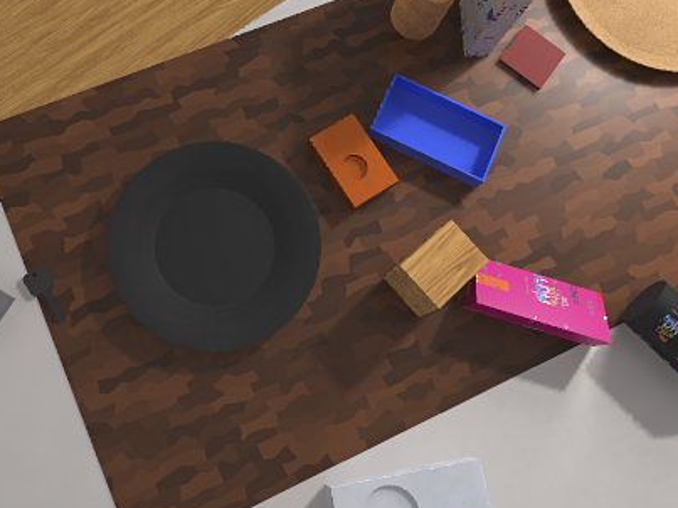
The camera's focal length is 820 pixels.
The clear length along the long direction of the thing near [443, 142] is 11.2 centimeters.
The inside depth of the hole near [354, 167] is 0.5 centimeters.
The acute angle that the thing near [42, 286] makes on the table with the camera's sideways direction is 55°.
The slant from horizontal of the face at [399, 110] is 0°.
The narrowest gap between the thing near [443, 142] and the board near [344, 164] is 0.5 centimeters.
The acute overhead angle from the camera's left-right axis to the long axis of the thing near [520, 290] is 15°.
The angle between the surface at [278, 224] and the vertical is 69°.
